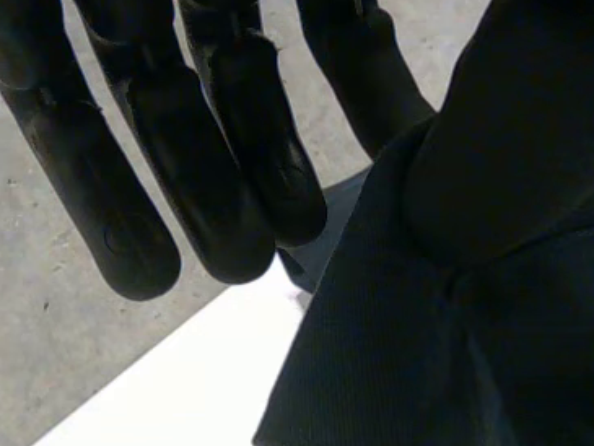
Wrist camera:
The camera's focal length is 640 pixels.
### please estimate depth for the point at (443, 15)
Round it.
Roughly 76 cm.

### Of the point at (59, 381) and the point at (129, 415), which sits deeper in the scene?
The point at (59, 381), by depth.

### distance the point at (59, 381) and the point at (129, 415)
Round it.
Close to 14 cm.

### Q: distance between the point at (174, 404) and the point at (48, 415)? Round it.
approx 22 cm

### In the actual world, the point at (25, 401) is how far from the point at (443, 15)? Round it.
62 cm or so.

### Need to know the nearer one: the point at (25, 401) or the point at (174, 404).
The point at (174, 404) is nearer the lens.

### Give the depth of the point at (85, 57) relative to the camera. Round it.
I'd say 63 cm.

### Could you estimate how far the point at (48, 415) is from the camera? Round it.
The point at (48, 415) sits about 62 cm away.

